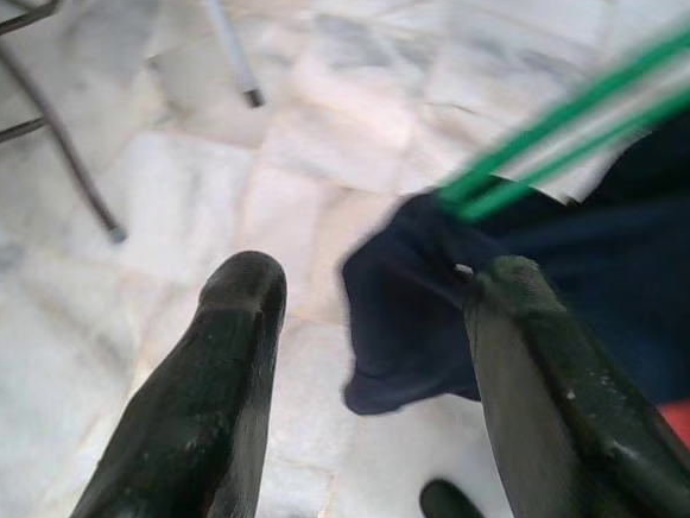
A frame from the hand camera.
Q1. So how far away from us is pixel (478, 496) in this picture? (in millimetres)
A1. 691 mm.

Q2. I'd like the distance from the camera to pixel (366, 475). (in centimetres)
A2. 71.6 cm.

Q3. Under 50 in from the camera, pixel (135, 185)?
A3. Yes.

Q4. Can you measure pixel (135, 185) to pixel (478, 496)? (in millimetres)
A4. 784 mm.

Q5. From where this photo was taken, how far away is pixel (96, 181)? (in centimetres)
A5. 89.7 cm.

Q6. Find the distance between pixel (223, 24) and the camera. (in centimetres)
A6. 81.1 cm.

